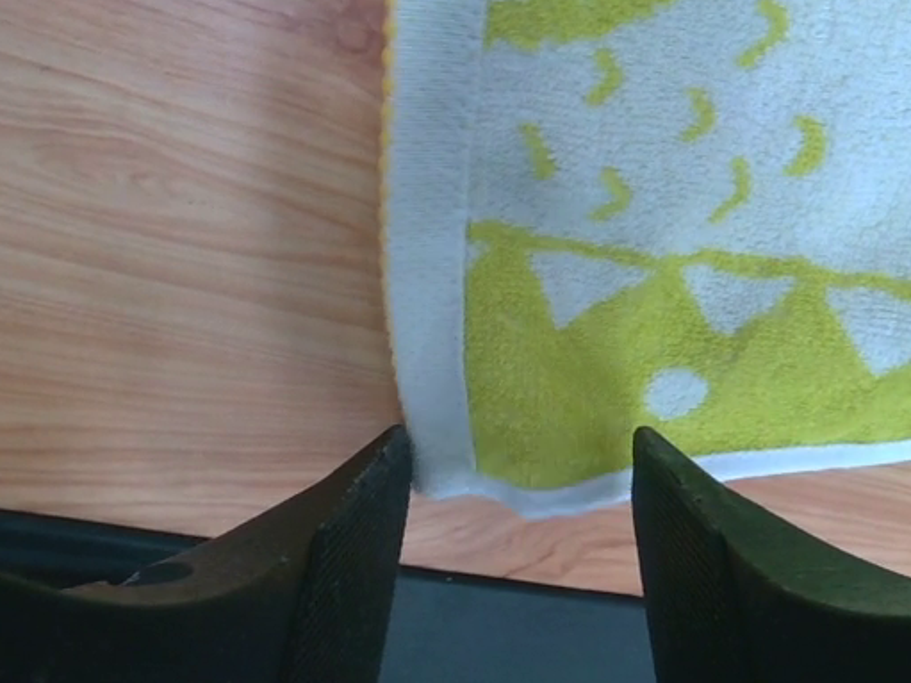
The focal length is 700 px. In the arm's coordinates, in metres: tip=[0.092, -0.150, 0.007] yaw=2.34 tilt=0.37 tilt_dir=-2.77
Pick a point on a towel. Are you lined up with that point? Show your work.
Towel: at (731, 182)
Where the gripper would land: (518, 451)
Gap right in the image ~ 0.039 m
Gap up in the image ~ 0.057 m
Image right, in the arm's axes = (cos(yaw), sin(yaw)) = (cos(2.34), sin(2.34)) = (-0.696, 0.718)
Image up, in the arm's axes = (-sin(yaw), cos(yaw)) = (-0.718, -0.696)
Move = gap right * image right + gap up * image up = 0.039 * (-0.696, 0.718) + 0.057 * (-0.718, -0.696) = (-0.068, -0.012) m
Goal = tip + move = (0.092, -0.150) + (-0.068, -0.012) = (0.024, -0.162) m
Distance to move = sqrt((-0.068)**2 + (-0.012)**2) = 0.069 m
Lined up (within 0.02 m)? 0.069 >= 0.02, so no
